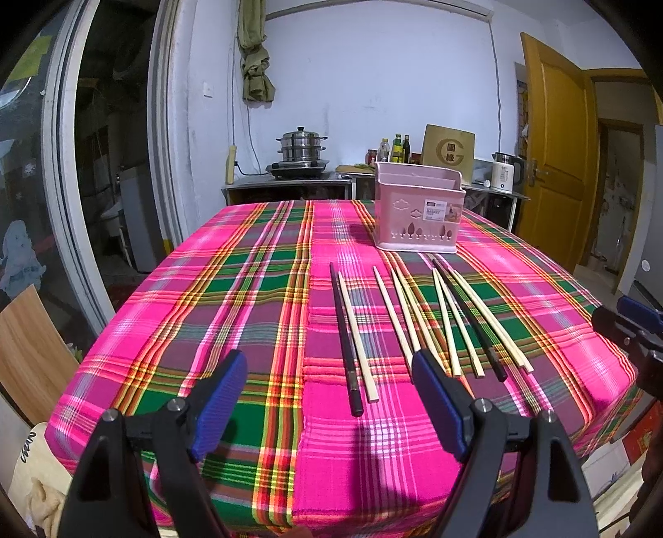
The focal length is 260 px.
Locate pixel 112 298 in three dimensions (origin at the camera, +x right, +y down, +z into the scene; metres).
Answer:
(-1.678, 0.112, 1.455)

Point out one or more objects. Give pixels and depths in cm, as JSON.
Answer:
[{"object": "brown box", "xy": [448, 153], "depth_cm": 112.1}, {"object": "steel steamer pot", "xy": [301, 149], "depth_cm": 133.0}, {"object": "empty pink utensil basket", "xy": [417, 219], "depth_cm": 37.9}, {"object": "white kettle", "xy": [504, 176], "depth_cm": 111.0}, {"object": "plaid tablecloth", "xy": [249, 298], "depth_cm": 28.9}]

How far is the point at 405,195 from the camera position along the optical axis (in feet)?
1.184

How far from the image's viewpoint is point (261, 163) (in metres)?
1.675

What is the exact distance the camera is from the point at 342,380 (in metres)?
0.189

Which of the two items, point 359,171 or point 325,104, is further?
point 325,104

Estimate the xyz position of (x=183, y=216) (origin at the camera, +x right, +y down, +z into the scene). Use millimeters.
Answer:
(-722, -339, 1099)

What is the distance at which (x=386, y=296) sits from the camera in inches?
11.30

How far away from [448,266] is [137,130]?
2238 millimetres

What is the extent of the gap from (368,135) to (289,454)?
70.93 inches

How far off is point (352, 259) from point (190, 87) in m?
1.232

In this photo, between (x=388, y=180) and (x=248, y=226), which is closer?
(x=388, y=180)

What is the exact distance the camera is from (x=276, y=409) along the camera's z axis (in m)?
0.164

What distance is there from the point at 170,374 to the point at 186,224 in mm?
1172

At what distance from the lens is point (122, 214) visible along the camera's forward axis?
1.571 metres

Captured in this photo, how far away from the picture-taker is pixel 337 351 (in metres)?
0.216

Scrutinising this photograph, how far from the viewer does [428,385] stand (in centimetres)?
9.2

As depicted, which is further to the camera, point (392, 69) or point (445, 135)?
point (392, 69)
